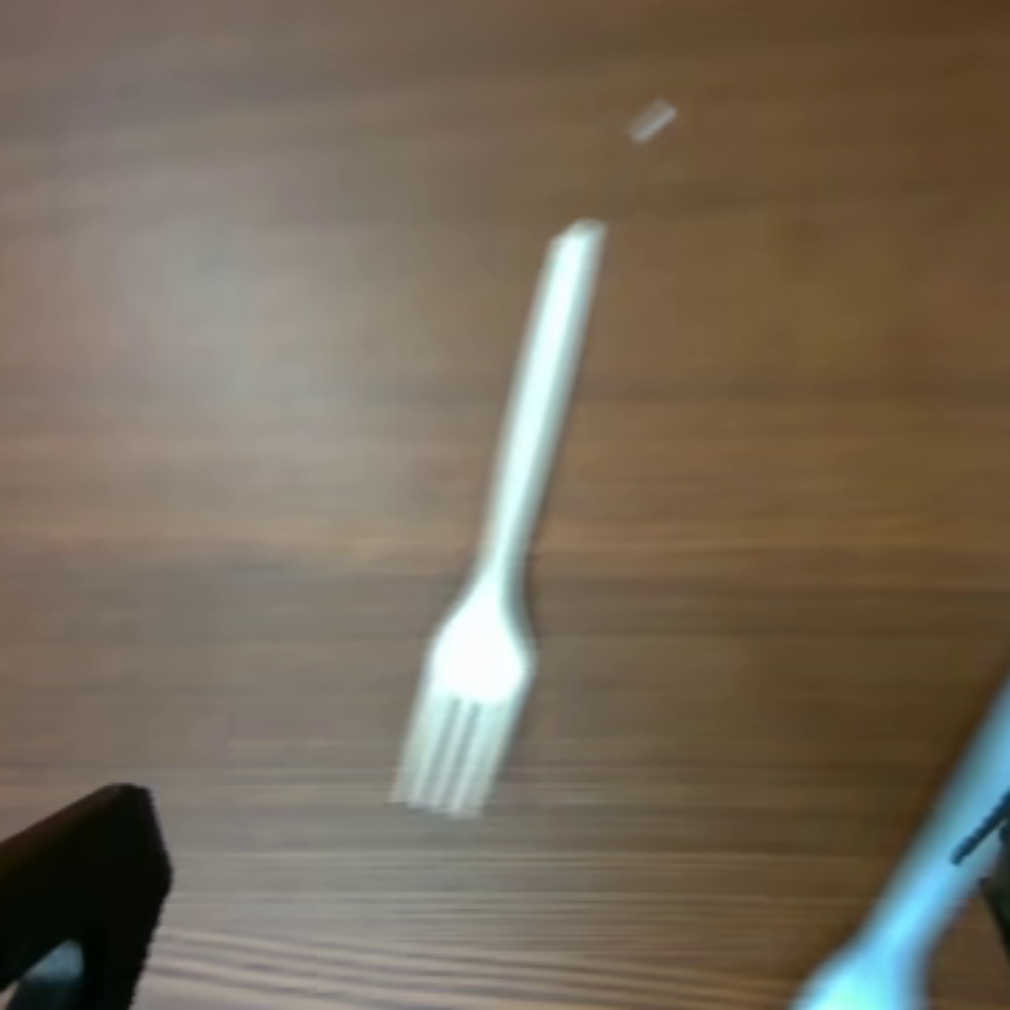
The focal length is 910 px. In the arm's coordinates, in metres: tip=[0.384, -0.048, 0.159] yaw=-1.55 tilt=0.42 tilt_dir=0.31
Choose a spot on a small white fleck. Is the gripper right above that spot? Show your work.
Small white fleck: at (652, 124)
Spot straight below the gripper: (657, 592)
Offset right in the image: about -0.003 m
Offset up in the image: about 0.132 m
Image right, in the arm's axes = (cos(yaw), sin(yaw)) = (cos(-1.55), sin(-1.55)) = (0.021, -1.000)
Image up, in the arm's axes = (-sin(yaw), cos(yaw)) = (1.000, 0.021)
Move = offset right * image right + offset up * image up = -0.003 * (0.021, -1.000) + 0.132 * (1.000, 0.021) = (0.132, 0.006) m
Target = tip + move = (0.384, -0.048) + (0.132, 0.006) = (0.516, -0.042) m
Length of the move = sqrt(0.132^2 + 0.006^2) = 0.132 m
Lined up (within 0.02 m)? 0.132 >= 0.02, so no
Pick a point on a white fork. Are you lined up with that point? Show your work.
White fork: at (503, 534)
Spot straight below the gripper: (657, 592)
Offset right in the image: about -0.045 m
Offset up in the image: about 0.016 m
Image right, in the arm's axes = (cos(yaw), sin(yaw)) = (cos(-1.55), sin(-1.55)) = (0.021, -1.000)
Image up, in the arm's axes = (-sin(yaw), cos(yaw)) = (1.000, 0.021)
Move = offset right * image right + offset up * image up = -0.045 * (0.021, -1.000) + 0.016 * (1.000, 0.021) = (0.015, 0.045) m
Target = tip + move = (0.384, -0.048) + (0.015, 0.045) = (0.399, -0.003) m
Length of the move = sqrt(0.015^2 + 0.045^2) = 0.047 m
Lined up (within 0.02 m)? 0.047 >= 0.02, so no
